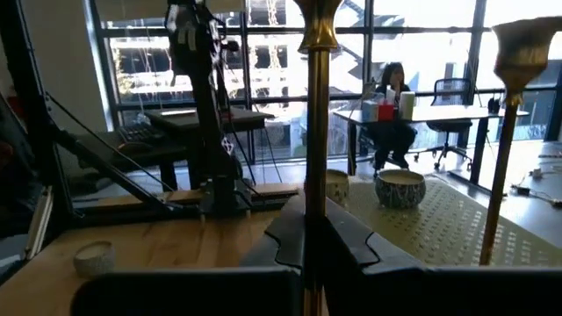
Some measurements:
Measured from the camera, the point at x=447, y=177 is 317.2 centimeters away.
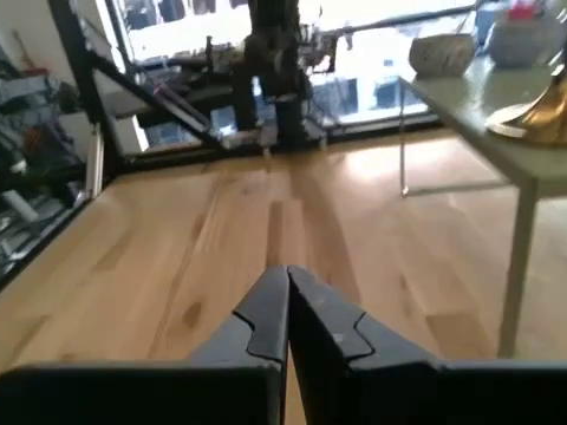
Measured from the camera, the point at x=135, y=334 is 33.5 centimeters away.
